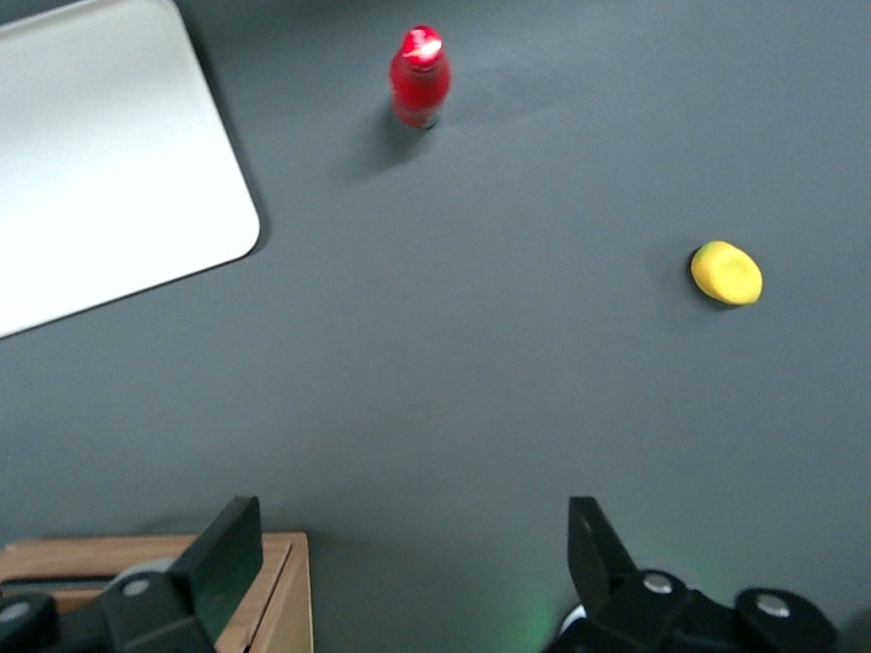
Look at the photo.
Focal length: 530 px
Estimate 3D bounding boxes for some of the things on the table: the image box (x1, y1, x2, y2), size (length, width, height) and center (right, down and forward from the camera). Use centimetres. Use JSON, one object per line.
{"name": "red bottle", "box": [389, 26, 450, 129], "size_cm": [4.7, 4.0, 18.5], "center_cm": [-1.5, -20.6, 46.0]}
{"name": "yellow lemon", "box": [690, 241, 762, 305], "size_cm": [7.9, 5.5, 4.1], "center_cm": [32.2, -5.8, 58.4]}

